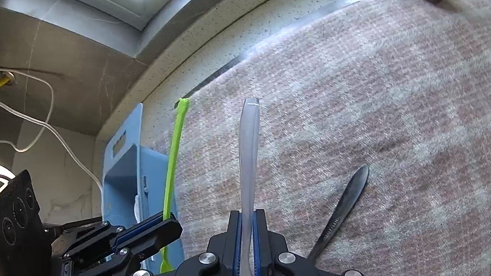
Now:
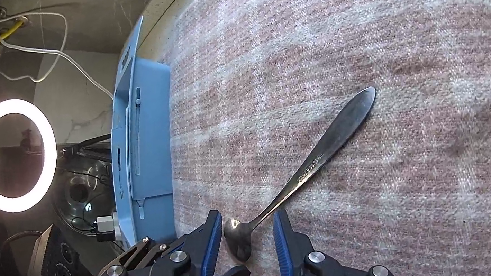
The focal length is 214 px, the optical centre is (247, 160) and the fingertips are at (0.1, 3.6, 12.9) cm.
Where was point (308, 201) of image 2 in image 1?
[334, 251]
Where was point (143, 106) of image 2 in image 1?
[150, 195]
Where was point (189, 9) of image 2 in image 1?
[190, 101]
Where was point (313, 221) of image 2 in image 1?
[341, 264]
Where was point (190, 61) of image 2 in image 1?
[199, 153]
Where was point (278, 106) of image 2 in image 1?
[298, 188]
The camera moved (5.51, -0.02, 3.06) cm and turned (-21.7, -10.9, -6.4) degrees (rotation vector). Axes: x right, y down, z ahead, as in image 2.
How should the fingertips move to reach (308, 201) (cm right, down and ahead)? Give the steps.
Same point in image 1: (334, 251)
Lens distortion: too large to triangulate
Depth ≈ 11.5 cm
Right of the camera ≈ 3.4 cm
Down from the camera ≈ 2.3 cm
From the fingertips = (right, down, depth) − fingertips = (3.4, 2.3, 11.5) − (0.1, 3.6, 12.9) = (3.3, -1.3, -1.4) cm
Between the fingers? maybe
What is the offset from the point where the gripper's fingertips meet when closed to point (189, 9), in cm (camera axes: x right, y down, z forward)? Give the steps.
Same point in image 1: (190, 101)
Lens distortion: too large to triangulate
Depth ≈ 19.8 cm
Right of the camera ≈ -6.7 cm
Down from the camera ≈ -17.8 cm
From the fingertips = (right, down, depth) − fingertips = (-6.7, -17.8, 19.8) − (0.1, 3.6, 12.9) = (-6.8, -21.4, 6.9) cm
Between the fingers? no
